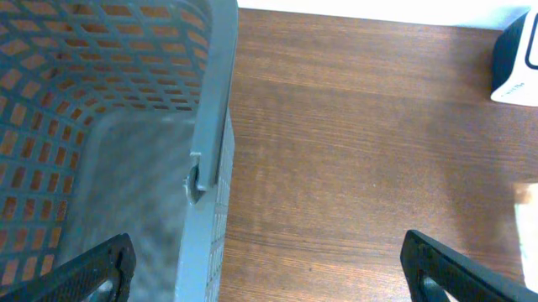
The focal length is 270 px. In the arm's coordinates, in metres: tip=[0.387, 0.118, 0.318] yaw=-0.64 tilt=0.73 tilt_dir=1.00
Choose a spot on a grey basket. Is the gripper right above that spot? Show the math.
Grey basket: at (100, 126)
Spot straight below the gripper: (280, 233)
Offset right in the picture ≈ -0.281 m
Offset up in the picture ≈ 0.156 m
Picture right, in the arm's axes = (cos(yaw), sin(yaw)) = (cos(-0.64), sin(-0.64)) = (0.802, -0.597)
Picture up, in the arm's axes = (-sin(yaw), cos(yaw)) = (0.597, 0.802)
Move = offset right × picture right + offset up × picture up = -0.281 × (0.802, -0.597) + 0.156 × (0.597, 0.802) = (-0.132, 0.293) m
Target = tip + move = (0.387, 0.118) + (-0.132, 0.293) = (0.255, 0.411) m
Length of the move = √((-0.132)² + 0.293²) = 0.321 m
Lined up (within 0.02 m)? 0.321 ≥ 0.02, so no
